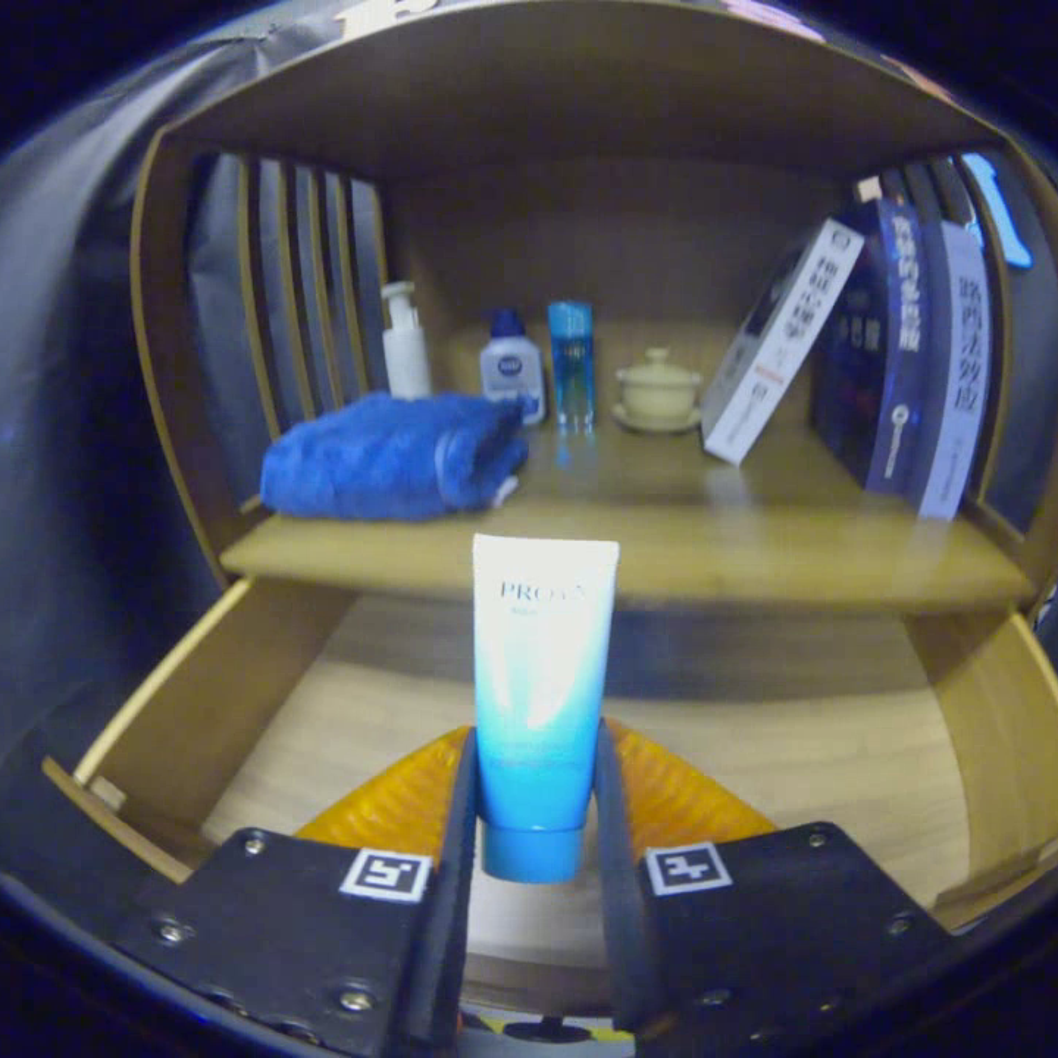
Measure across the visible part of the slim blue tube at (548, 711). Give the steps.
Real size ≈ 3.4 cm
Edge pixels: (475, 707), (600, 714)
Size in the image = sqrt((600 - 475)^2 + (714 - 707)^2) = 125 px
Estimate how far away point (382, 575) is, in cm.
25.3
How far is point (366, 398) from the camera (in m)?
0.369
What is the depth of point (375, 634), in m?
0.373
